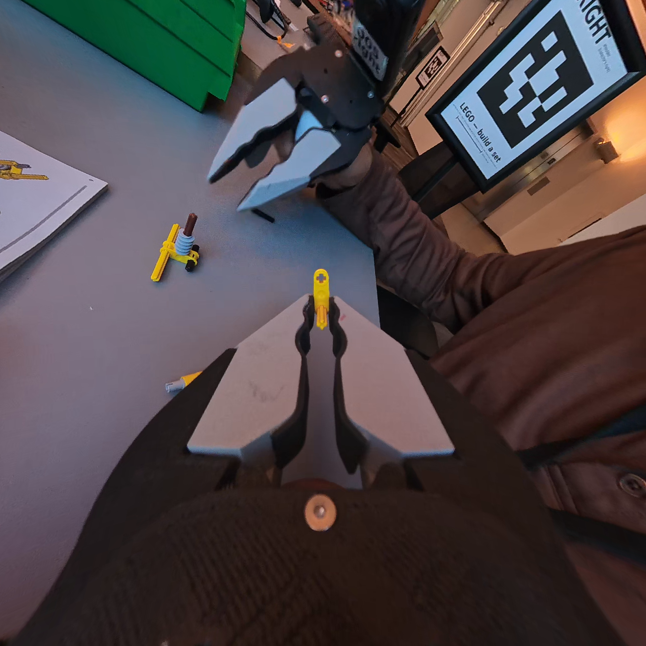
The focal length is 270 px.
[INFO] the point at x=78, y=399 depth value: 12.3 cm
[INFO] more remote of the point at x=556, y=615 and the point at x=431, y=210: the point at x=431, y=210
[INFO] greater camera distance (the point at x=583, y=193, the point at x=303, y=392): the point at x=583, y=193
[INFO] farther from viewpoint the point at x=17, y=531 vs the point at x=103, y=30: the point at x=103, y=30
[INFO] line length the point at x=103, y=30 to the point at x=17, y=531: 38.0 cm
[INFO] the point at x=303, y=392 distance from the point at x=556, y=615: 6.0 cm
